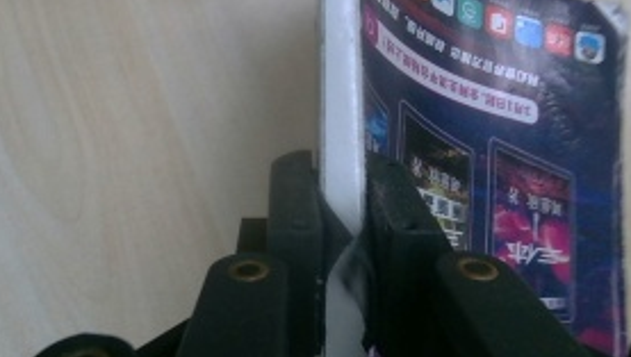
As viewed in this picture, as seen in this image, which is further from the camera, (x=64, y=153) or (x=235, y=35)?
(x=235, y=35)

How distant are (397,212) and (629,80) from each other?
8.10 inches

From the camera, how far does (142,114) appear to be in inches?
7.35

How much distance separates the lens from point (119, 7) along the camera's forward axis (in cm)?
19.2

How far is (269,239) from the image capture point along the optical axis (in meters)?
0.08

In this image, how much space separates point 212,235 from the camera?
0.605 ft

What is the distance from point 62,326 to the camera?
169mm

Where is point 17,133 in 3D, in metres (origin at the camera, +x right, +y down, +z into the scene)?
(-0.111, -0.017, 0.177)

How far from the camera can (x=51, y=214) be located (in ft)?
0.57

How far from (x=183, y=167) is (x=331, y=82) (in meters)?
0.11

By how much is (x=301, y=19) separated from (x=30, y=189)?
0.411 feet

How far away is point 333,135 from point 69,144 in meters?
0.13

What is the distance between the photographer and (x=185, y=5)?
19.7 centimetres

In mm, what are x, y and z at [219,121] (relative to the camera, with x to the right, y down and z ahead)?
(-38, -22, 192)

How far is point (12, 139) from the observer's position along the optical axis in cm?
17.6

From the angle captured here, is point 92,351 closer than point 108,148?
Yes

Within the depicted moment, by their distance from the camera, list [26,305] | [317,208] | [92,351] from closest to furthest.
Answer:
[92,351] < [317,208] < [26,305]
